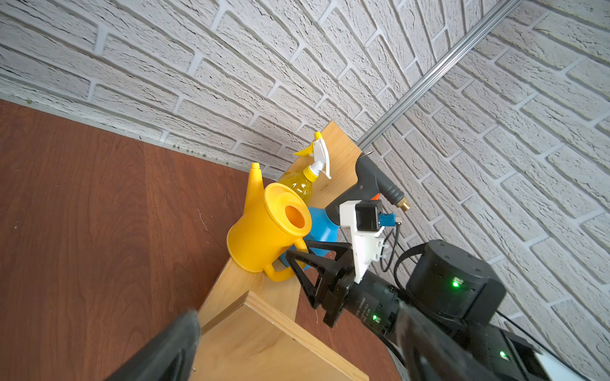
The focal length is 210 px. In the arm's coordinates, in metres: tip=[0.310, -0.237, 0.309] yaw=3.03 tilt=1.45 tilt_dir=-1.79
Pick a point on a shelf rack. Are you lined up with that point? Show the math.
Shelf rack: pixel (264, 346)
Spot straight below the gripper: below the picture
Error right in the picture ≈ 0.049 m
Error up in the picture ≈ 0.031 m
Picture right, in the arm's axes = (cos(yaw), sin(yaw)) = (cos(3.03), sin(3.03)) = (-0.994, 0.111)
Picture up, in the arm's axes = (-sin(yaw), cos(yaw)) = (-0.111, -0.994)
Move = error right · picture right + error up · picture up = 0.049 · (-0.994, 0.111) + 0.031 · (-0.111, -0.994) = (-0.052, -0.025) m
Goal = tip + move = (0.310, -0.237) + (-0.052, -0.025) = (0.258, -0.262) m
Length of the move = √((-0.052)² + (-0.025)²) = 0.058 m
Lined up (within 0.02 m)? 0.058 ≥ 0.02, so no
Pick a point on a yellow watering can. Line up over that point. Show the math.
Yellow watering can: pixel (267, 227)
Spot straight below the gripper: below the picture
Error right in the picture ≈ 0.042 m
Error up in the picture ≈ 0.179 m
Picture right, in the arm's axes = (cos(yaw), sin(yaw)) = (cos(3.03), sin(3.03)) = (-0.994, 0.111)
Picture up, in the arm's axes = (-sin(yaw), cos(yaw)) = (-0.111, -0.994)
Move = error right · picture right + error up · picture up = 0.042 · (-0.994, 0.111) + 0.179 · (-0.111, -0.994) = (-0.062, -0.173) m
Goal = tip + move = (0.310, -0.237) + (-0.062, -0.173) = (0.248, -0.410) m
Length of the move = √((-0.062)² + (-0.173)²) = 0.184 m
Lined up before the move (within 0.02 m)? 0.184 ≥ 0.02, so no
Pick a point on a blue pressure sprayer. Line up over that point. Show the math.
Blue pressure sprayer: pixel (321, 224)
Spot straight below the gripper: below the picture
Error right in the picture ≈ 0.140 m
Error up in the picture ≈ 0.237 m
Picture right, in the arm's axes = (cos(yaw), sin(yaw)) = (cos(3.03), sin(3.03)) = (-0.994, 0.111)
Picture up, in the arm's axes = (-sin(yaw), cos(yaw)) = (-0.111, -0.994)
Move = error right · picture right + error up · picture up = 0.140 · (-0.994, 0.111) + 0.237 · (-0.111, -0.994) = (-0.165, -0.220) m
Goal = tip + move = (0.310, -0.237) + (-0.165, -0.220) = (0.145, -0.457) m
Length of the move = √((-0.165)² + (-0.220)²) = 0.275 m
Lined up before the move (within 0.02 m)? 0.275 ≥ 0.02, so no
